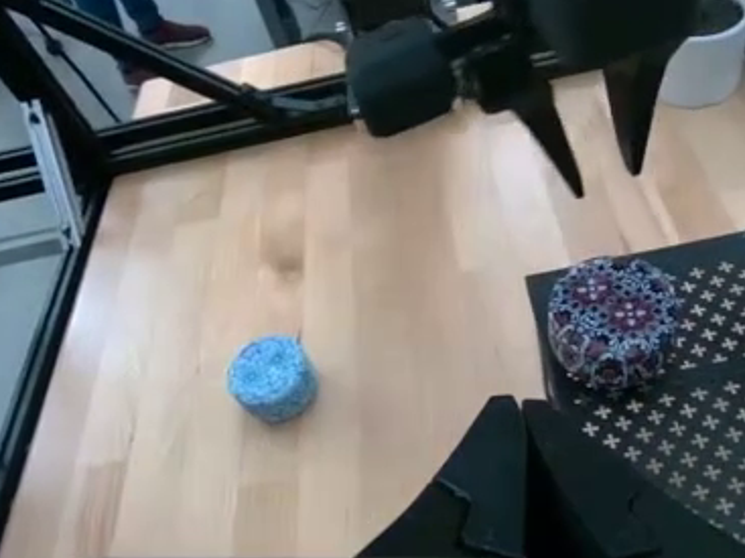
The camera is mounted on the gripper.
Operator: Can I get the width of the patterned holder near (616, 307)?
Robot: Looks like 62 millimetres.
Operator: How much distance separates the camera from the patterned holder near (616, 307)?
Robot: Depth: 326 millimetres.
